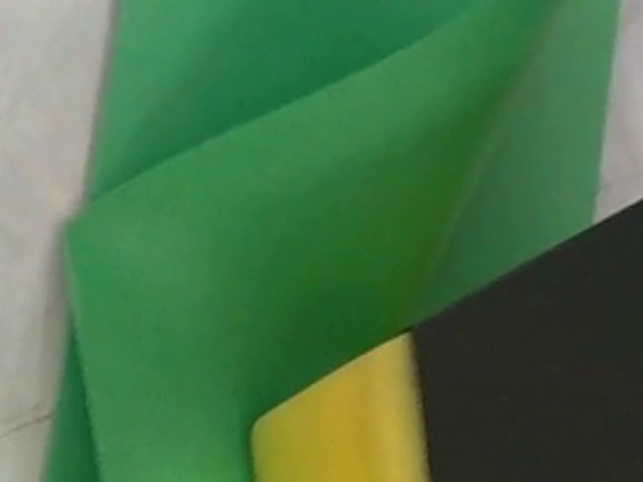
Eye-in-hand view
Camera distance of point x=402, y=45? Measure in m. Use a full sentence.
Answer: The range from the camera to point x=402, y=45 is 0.151 meters.
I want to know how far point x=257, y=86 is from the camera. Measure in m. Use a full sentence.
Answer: The depth of point x=257, y=86 is 0.136 meters.
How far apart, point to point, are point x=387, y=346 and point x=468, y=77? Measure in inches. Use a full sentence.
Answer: The distance separating point x=387, y=346 and point x=468, y=77 is roughly 2.3 inches.
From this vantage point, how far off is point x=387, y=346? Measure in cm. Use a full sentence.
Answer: Measured from the camera, point x=387, y=346 is 10.5 centimeters away.
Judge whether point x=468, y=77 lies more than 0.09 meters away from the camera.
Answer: Yes.
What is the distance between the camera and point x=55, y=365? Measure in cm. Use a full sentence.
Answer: In camera coordinates, point x=55, y=365 has a depth of 12.0 centimeters.
